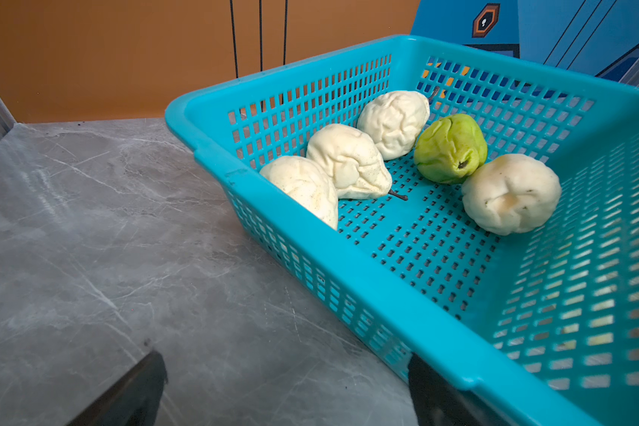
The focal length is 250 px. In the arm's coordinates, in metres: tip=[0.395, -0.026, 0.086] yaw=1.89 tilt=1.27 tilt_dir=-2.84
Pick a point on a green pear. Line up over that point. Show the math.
Green pear: at (450, 149)
Spot straight below the gripper: (281, 411)
Offset right in the image ≈ 0.155 m
Offset up in the image ≈ 0.182 m
Image right, in the arm's axes = (cos(yaw), sin(yaw)) = (cos(1.89), sin(1.89)) = (-0.314, 0.949)
Image up, in the arm's axes = (-sin(yaw), cos(yaw)) = (-0.949, -0.314)
Move = offset right × image right + offset up × image up = 0.155 × (-0.314, 0.949) + 0.182 × (-0.949, -0.314) = (-0.221, 0.090) m
New position = tip + move = (0.395, -0.026) + (-0.221, 0.090) = (0.174, 0.064) m
Distance to move = √((-0.221)² + 0.090²) = 0.239 m
Lined up before the move (within 0.02 m)? 0.239 ≥ 0.02, so no
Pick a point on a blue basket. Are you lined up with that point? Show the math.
Blue basket: at (525, 314)
Spot straight below the gripper: (281, 411)
Offset right in the image ≈ 0.151 m
Offset up in the image ≈ 0.042 m
Image right, in the arm's axes = (cos(yaw), sin(yaw)) = (cos(1.89), sin(1.89)) = (-0.314, 0.949)
Image up, in the arm's axes = (-sin(yaw), cos(yaw)) = (-0.949, -0.314)
Move = offset right × image right + offset up × image up = 0.151 × (-0.314, 0.949) + 0.042 × (-0.949, -0.314) = (-0.087, 0.130) m
New position = tip + move = (0.395, -0.026) + (-0.087, 0.130) = (0.308, 0.104) m
Distance to move = √((-0.087)² + 0.130²) = 0.156 m
Lined up (within 0.02 m)? 0.156 ≥ 0.02, so no
